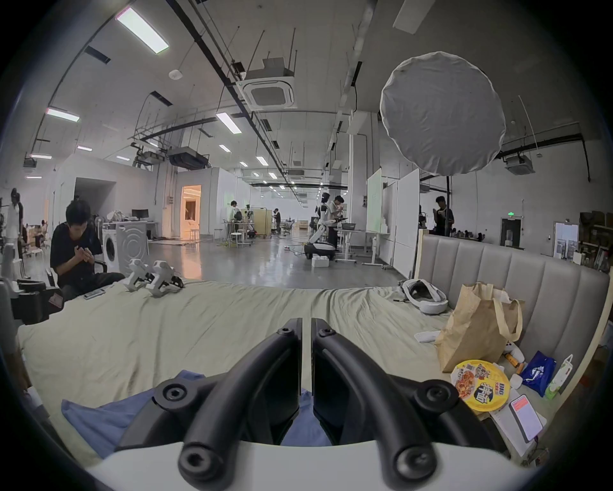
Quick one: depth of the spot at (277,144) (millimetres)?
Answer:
7113
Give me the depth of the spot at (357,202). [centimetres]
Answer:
570.6
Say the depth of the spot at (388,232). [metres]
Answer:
3.580
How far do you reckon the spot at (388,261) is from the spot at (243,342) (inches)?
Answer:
141.8
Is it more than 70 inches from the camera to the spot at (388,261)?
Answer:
Yes
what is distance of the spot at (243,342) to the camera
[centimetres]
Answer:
50.0
